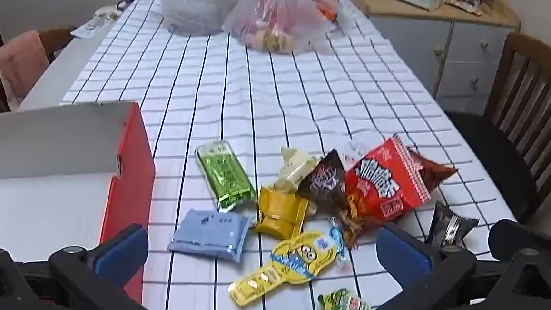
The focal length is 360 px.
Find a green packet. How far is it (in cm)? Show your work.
Position in the image: (225, 173)
Opposite edges: (210, 186), (244, 171)
Apparent size = sqrt((244 - 210)^2 + (186 - 171)^2) = 37 px
Real size ≈ 4.7 cm
Depth = focal length * real size / apparent size = 360 * 4.7 / 37 = 45.7 cm
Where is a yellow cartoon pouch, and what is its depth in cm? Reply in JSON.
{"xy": [291, 265], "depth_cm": 34.6}
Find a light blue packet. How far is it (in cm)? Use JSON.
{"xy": [210, 235], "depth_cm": 36.5}
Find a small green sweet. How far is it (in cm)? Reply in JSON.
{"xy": [344, 305], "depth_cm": 30.2}
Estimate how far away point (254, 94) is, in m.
0.599
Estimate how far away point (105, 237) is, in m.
0.257
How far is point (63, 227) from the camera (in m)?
0.384
